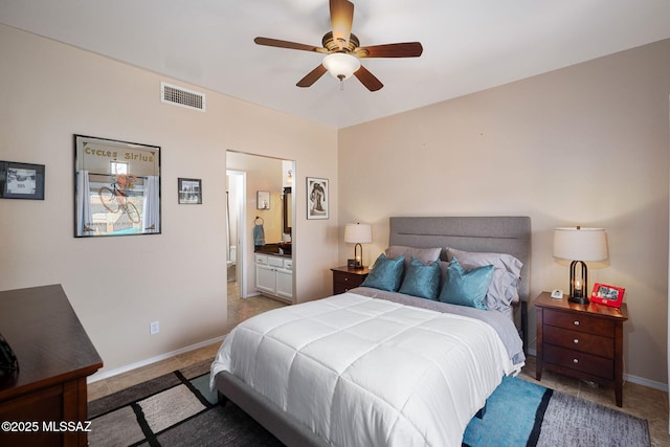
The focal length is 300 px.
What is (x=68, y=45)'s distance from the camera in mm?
2520

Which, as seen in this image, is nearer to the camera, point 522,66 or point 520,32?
point 520,32

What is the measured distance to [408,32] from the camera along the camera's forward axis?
2.33 m

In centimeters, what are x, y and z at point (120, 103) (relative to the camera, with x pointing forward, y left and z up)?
(279, 196, 110)

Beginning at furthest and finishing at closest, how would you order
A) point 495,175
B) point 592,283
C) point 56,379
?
point 495,175 > point 592,283 > point 56,379

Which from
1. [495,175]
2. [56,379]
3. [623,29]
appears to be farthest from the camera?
[495,175]

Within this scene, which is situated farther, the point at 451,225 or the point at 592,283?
the point at 451,225

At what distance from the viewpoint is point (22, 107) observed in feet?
7.66

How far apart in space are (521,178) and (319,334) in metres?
2.64

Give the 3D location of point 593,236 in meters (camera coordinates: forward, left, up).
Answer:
(2.41, -2.05, -0.10)

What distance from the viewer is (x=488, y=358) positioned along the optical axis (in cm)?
201

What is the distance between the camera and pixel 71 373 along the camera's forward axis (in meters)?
0.81

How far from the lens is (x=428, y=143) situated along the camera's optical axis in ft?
12.6

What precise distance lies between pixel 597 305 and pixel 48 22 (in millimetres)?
4811

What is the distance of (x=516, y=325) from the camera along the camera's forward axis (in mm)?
3016

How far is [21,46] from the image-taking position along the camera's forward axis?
2.32 m

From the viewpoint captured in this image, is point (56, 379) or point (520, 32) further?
point (520, 32)

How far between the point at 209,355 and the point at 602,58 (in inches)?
184

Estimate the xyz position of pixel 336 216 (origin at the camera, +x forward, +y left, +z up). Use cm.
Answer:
(495, -3, 12)

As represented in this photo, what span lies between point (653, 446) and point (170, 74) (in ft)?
15.6

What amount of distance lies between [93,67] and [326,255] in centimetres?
346

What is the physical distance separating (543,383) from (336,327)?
6.45 ft

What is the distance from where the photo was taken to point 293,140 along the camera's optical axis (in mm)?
4289
